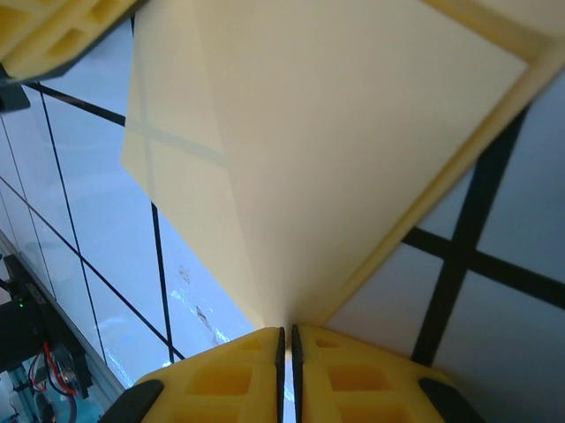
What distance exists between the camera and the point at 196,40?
8.5 centimetres

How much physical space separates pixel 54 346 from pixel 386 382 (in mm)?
389

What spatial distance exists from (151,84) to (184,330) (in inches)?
3.81

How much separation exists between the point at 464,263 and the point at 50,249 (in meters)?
0.301

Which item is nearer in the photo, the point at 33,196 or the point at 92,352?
the point at 33,196

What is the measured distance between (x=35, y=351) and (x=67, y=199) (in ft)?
0.778

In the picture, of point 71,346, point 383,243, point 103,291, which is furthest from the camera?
point 71,346

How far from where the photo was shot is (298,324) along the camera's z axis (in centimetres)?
8.9

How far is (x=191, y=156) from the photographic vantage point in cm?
10.2

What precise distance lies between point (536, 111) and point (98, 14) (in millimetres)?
87

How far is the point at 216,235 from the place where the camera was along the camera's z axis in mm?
107

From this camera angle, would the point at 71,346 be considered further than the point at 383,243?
Yes

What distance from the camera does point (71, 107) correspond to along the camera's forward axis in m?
0.152

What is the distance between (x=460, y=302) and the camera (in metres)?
0.061

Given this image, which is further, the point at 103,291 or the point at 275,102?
the point at 103,291

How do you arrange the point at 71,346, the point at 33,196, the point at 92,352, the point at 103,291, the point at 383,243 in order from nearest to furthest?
1. the point at 383,243
2. the point at 103,291
3. the point at 33,196
4. the point at 92,352
5. the point at 71,346

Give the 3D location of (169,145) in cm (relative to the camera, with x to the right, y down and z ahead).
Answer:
(-3.5, -2.2, 10.9)

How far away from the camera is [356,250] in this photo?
0.073 meters

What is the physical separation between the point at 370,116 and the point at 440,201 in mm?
19

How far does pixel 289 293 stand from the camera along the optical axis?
9.2cm

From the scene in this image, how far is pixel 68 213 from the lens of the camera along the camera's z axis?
8.12 inches

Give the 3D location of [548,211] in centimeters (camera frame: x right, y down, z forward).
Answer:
(3.7, 0.0, 4.8)

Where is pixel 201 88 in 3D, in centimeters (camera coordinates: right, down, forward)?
(-2.1, -3.3, 9.0)
